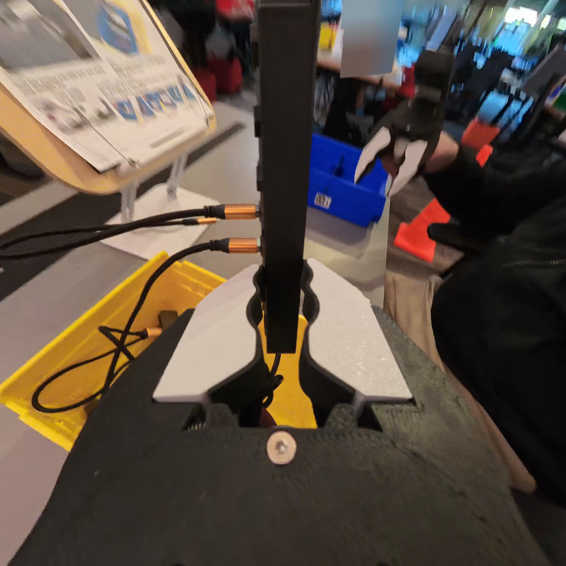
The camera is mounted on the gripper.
(1) In terms of distance from the camera, does the point at (294, 223) exceed the point at (15, 322)?
Solution: No.
(2) In terms of distance from the camera, does the point at (84, 364) exceed the point at (45, 230)?
Solution: No.
(3) In terms of distance from the camera, does the point at (513, 169) exceed the point at (277, 33)?
Solution: Yes.
(4) What distance separates the point at (76, 294) from the camera, in inches?
Solution: 14.9 in.
(5) Estimate the real-world distance between the point at (513, 169) and the point at (15, 322). Measure in inches.
Solution: 116.2 in.
(6) Estimate the distance that separates the point at (277, 33) and the point at (294, 223). Measure in inches.
Solution: 2.5 in.
